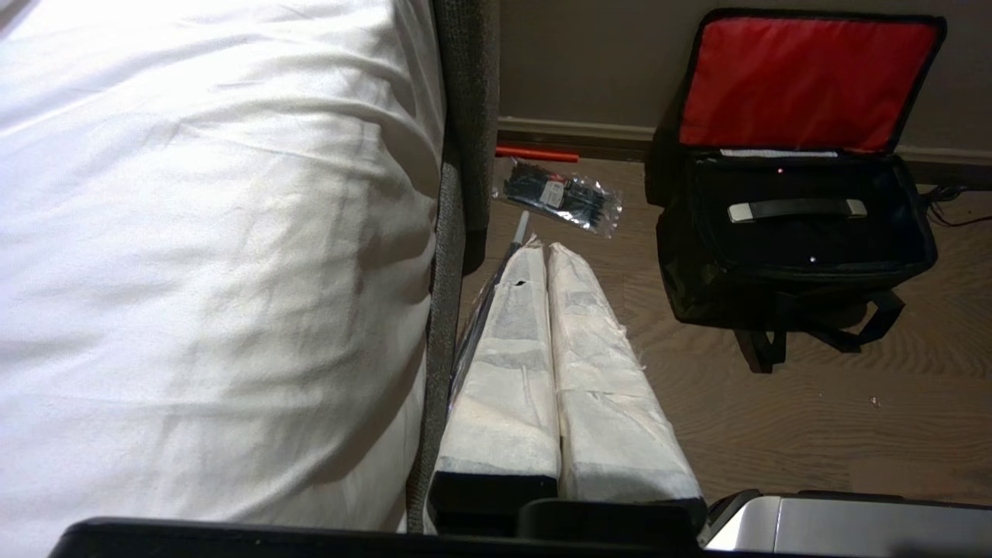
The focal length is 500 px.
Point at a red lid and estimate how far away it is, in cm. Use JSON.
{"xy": [807, 76], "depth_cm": 68.5}
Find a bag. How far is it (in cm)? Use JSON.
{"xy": [793, 229], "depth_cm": 70.0}
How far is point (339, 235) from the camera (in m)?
0.246
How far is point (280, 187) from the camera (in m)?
0.227
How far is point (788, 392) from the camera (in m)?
0.755
